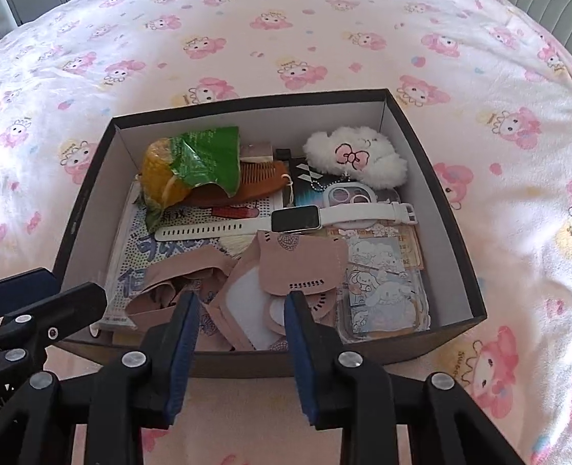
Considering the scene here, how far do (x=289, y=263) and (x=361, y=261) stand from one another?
61 mm

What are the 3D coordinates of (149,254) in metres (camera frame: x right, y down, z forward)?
(-0.130, 0.022, 0.282)

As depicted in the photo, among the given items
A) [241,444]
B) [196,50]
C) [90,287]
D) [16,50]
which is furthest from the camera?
[16,50]

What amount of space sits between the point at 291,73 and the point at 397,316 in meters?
0.414

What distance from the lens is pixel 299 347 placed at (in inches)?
3.76

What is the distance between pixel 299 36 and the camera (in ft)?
1.792

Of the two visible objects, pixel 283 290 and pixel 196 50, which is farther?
pixel 196 50

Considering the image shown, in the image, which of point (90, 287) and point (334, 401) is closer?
point (334, 401)

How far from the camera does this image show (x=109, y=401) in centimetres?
5.7

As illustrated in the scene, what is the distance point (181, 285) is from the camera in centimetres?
24.1

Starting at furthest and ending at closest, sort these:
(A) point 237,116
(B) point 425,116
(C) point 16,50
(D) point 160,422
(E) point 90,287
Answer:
(C) point 16,50 → (B) point 425,116 → (A) point 237,116 → (E) point 90,287 → (D) point 160,422

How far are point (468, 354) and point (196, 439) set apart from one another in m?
0.249

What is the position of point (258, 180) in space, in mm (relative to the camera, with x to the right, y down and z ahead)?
(-27, -52, 310)

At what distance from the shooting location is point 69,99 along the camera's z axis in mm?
445

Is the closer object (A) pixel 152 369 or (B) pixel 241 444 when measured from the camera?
(A) pixel 152 369

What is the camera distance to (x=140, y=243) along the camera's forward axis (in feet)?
0.947

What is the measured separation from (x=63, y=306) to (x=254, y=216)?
0.207m

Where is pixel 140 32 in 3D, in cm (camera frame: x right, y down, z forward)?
(-31.2, -45.2, 55.2)

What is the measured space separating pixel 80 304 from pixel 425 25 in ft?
2.360

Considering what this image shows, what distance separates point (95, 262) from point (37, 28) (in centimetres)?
112.4

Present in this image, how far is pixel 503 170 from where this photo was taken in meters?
0.308

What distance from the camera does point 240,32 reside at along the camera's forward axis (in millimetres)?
549

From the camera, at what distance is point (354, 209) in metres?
0.273
